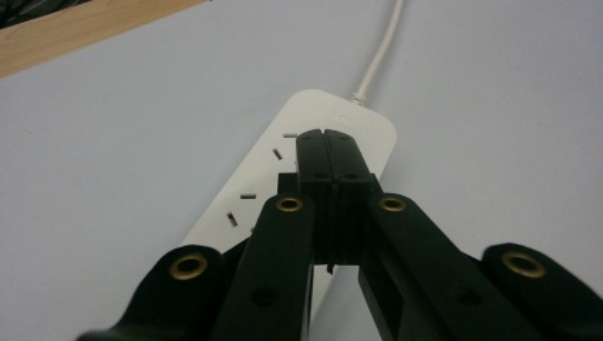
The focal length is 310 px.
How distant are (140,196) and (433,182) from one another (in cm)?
18.2

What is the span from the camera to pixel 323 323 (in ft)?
0.506

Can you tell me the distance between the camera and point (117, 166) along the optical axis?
199mm

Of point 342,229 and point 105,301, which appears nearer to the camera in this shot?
point 342,229

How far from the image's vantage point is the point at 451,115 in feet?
0.728

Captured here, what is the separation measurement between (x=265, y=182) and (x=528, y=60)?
0.245 meters

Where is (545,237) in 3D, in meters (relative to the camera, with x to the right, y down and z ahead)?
(0.141, 0.039, 0.177)

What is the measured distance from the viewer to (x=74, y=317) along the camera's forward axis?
15.4cm

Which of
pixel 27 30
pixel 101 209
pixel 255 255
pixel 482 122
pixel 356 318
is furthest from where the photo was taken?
pixel 27 30

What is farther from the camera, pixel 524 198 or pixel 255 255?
pixel 524 198

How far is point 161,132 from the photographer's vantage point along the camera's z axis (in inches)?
8.38

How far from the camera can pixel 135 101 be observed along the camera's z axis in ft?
0.749

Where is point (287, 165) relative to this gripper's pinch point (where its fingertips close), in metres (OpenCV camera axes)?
(-0.012, 0.002, 0.057)

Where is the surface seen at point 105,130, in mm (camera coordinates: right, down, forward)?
(-137, -29, 215)

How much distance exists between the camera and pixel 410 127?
21.6cm

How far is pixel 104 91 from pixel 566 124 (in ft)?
1.117

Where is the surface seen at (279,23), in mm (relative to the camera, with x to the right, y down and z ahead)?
(-20, -132, 275)

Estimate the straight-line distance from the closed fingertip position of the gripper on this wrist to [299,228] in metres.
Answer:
0.043

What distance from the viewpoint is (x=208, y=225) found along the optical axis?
0.486ft

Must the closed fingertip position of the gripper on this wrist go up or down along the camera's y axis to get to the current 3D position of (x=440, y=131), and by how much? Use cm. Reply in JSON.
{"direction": "up", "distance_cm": 2.3}

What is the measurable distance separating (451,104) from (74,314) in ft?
0.874

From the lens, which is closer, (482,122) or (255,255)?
(255,255)

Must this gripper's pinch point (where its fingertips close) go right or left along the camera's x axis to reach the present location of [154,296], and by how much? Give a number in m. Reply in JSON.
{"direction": "left", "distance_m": 0.031}

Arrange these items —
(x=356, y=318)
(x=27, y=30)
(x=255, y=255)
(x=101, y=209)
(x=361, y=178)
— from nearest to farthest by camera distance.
(x=255, y=255)
(x=361, y=178)
(x=356, y=318)
(x=101, y=209)
(x=27, y=30)

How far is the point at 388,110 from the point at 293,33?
11.2 cm

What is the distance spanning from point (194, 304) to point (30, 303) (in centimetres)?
16.5

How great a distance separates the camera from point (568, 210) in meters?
0.185
